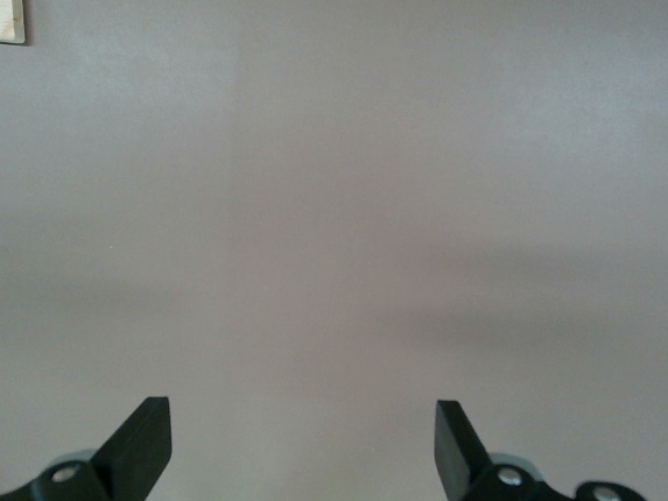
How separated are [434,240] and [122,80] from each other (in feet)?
1.308

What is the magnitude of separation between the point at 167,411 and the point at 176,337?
1.446ft

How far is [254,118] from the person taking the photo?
506mm

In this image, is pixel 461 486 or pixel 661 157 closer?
pixel 461 486

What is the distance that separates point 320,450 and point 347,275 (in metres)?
0.253

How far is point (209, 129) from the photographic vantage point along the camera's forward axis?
1.673 ft

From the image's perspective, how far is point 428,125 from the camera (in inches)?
20.02

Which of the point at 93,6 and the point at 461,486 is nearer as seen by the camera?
the point at 461,486

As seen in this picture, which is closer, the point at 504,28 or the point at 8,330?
the point at 504,28

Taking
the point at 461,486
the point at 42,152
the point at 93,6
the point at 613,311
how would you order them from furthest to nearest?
1. the point at 613,311
2. the point at 42,152
3. the point at 93,6
4. the point at 461,486

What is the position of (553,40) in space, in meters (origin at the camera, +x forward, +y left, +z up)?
(0.485, -0.240, 0.231)

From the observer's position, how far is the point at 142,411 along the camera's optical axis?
0.444ft

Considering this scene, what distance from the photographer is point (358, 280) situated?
1.821 ft

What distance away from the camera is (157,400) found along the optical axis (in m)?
0.146

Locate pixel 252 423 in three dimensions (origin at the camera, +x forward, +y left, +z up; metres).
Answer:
(0.606, 0.109, -0.232)

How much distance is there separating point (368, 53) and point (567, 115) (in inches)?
9.29

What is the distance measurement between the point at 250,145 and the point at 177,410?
1.189ft

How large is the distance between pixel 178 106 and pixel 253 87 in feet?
0.285

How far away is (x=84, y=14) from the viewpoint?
47.9cm

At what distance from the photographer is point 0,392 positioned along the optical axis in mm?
593

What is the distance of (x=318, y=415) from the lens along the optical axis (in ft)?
1.977

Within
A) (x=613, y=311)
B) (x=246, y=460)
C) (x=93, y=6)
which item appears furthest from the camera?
(x=246, y=460)

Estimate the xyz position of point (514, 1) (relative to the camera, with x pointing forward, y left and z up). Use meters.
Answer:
(0.475, -0.194, 0.267)
